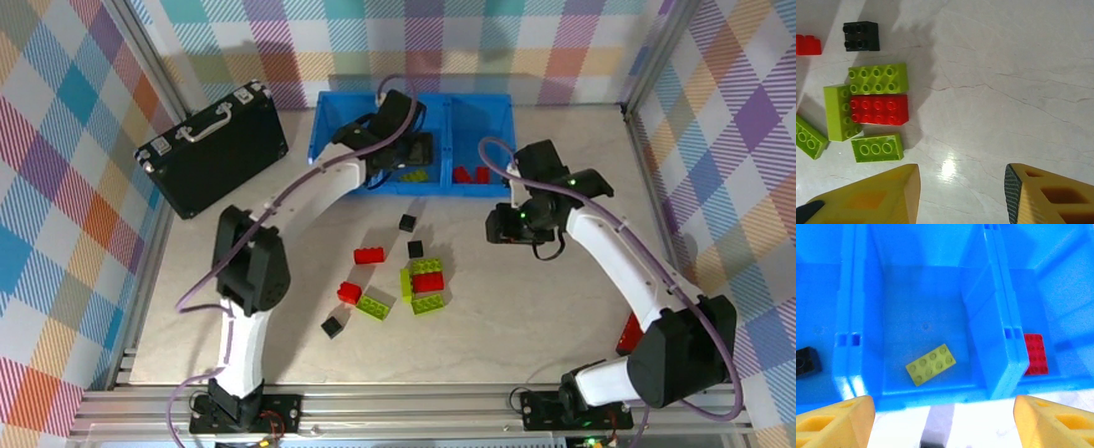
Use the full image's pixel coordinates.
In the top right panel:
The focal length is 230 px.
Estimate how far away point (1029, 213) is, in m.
0.065
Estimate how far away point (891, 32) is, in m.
0.258
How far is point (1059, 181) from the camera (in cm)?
7.3
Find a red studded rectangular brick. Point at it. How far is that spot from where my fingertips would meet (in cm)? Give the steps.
Where the fingertips would meet: at (962, 176), depth ≈ 9.3 cm
Red studded rectangular brick: at (878, 110), depth ≈ 25.5 cm
Ahead = object depth - fingertip depth = 25.5 - 9.3 = 16.2 cm
Right of the fingertips ≈ -9.1 cm
Down from the fingertips ≈ -1.2 cm
Distance = sqrt(ahead^2 + right^2 + down^2) = sqrt(16.2^2 + (-9.1)^2 + (-1.2)^2) = 18.6 cm
